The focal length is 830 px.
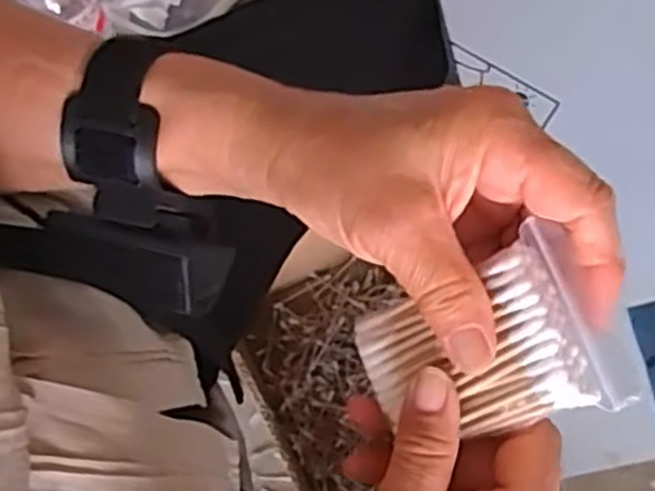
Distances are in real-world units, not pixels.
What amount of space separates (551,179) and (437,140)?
0.123 feet

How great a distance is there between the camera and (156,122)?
303 millimetres

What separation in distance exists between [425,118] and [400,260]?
0.149ft

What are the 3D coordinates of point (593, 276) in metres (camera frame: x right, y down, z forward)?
(0.085, 0.010, 0.255)

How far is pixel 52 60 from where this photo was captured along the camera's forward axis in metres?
0.31

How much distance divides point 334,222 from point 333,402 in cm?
62.1

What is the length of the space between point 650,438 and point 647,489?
28 mm

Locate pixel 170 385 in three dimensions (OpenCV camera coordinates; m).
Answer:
(-0.069, 0.064, 0.389)

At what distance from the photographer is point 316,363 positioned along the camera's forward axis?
2.913ft

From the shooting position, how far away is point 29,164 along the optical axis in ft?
1.07

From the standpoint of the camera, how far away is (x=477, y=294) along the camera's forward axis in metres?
0.26

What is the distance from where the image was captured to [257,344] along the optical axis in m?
0.93

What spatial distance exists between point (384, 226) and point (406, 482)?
0.270 feet

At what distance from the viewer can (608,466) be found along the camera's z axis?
1.438 feet

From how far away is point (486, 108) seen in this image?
0.25 meters

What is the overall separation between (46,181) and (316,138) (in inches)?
4.88

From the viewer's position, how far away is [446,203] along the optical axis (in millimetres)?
262

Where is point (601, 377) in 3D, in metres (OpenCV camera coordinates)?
(0.088, 0.043, 0.255)
